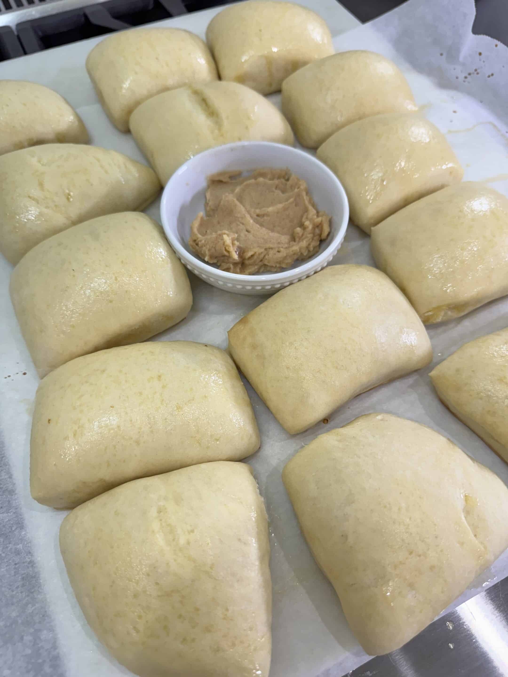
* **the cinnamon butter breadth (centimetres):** 6.2
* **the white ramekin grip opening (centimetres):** 8.8
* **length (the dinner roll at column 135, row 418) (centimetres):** 8.5
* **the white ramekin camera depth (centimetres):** 30.6
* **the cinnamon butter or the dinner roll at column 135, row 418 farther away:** cinnamon butter
